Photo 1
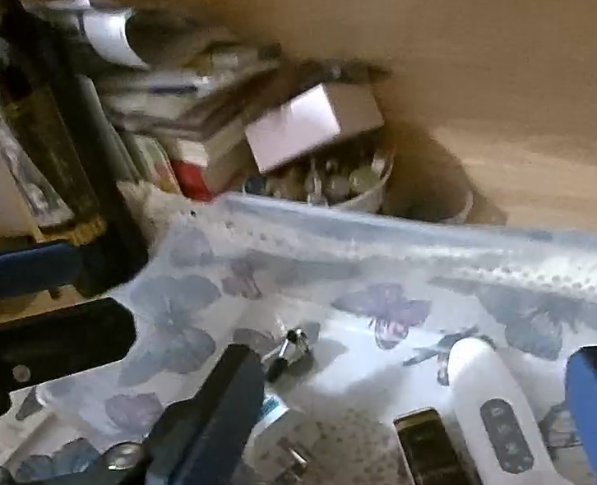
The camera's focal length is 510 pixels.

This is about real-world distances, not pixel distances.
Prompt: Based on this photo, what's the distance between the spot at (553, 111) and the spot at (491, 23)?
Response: 7.2 cm

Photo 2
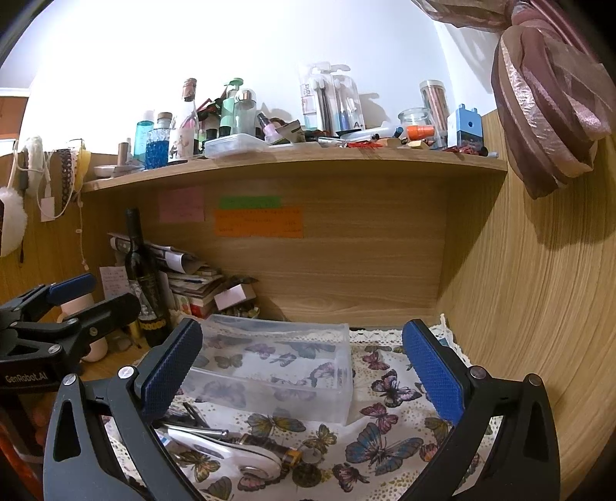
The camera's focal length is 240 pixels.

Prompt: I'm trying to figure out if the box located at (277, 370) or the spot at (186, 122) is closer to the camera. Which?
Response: The spot at (186, 122)

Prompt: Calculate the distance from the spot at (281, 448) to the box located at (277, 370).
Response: 17.0 cm

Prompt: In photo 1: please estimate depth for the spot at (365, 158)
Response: 34.5 cm

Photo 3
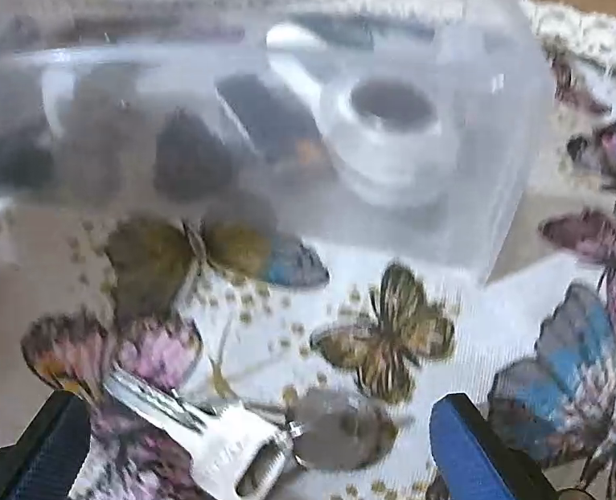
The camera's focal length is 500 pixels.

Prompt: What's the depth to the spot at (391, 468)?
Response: 11.7 cm

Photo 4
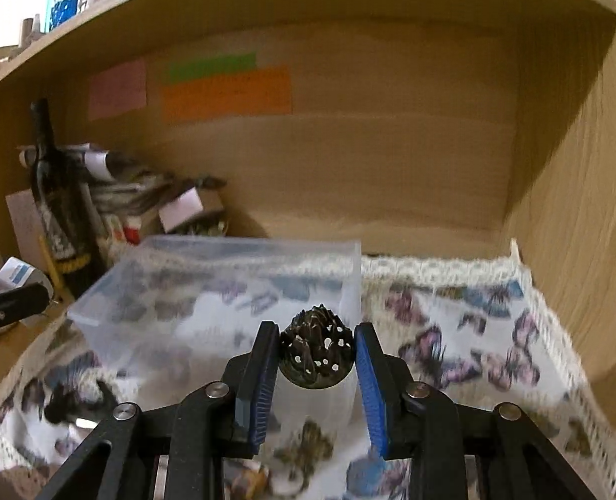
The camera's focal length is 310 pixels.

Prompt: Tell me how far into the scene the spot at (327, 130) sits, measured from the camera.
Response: 39.0 cm

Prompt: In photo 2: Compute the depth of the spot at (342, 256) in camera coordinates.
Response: 50.2 cm

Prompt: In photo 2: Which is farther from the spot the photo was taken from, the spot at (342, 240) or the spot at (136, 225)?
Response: The spot at (342, 240)

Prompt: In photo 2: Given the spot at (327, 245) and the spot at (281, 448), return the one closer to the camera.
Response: The spot at (281, 448)

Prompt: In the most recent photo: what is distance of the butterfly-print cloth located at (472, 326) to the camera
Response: 28.8 cm

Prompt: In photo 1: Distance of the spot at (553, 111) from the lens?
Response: 29.5 cm

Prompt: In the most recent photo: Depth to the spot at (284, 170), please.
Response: 42.7 cm

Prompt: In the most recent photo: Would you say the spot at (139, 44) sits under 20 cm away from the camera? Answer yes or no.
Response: No

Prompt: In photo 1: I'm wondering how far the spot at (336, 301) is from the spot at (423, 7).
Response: 19.9 cm

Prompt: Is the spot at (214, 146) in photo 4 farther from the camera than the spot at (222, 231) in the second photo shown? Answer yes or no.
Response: No

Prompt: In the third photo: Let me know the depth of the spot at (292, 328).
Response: 14.6 cm

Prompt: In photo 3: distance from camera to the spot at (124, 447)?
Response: 12.1 cm

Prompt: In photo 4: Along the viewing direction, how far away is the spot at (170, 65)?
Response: 36.9 cm

